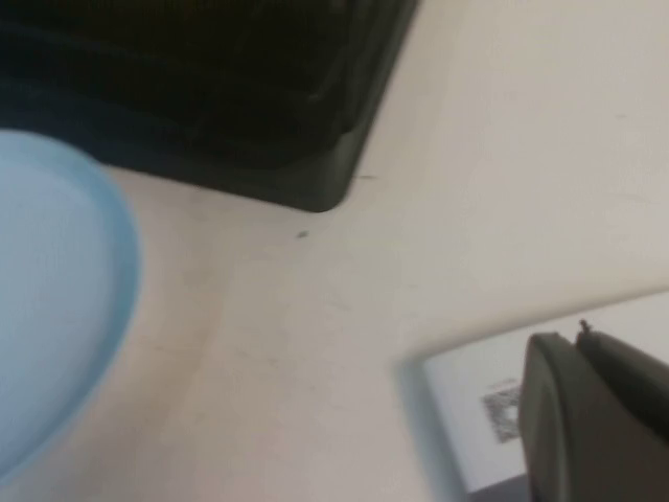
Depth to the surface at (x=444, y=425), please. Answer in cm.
It's about 27.2 centimeters away.
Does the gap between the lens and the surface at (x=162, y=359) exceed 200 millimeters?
Yes
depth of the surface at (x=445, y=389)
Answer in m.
0.277 meters.
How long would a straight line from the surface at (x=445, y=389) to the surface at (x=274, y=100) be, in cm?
16.6 centimeters
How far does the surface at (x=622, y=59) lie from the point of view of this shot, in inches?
Its depth is about 15.1 inches.
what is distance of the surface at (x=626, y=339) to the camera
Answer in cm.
28.8 centimeters.
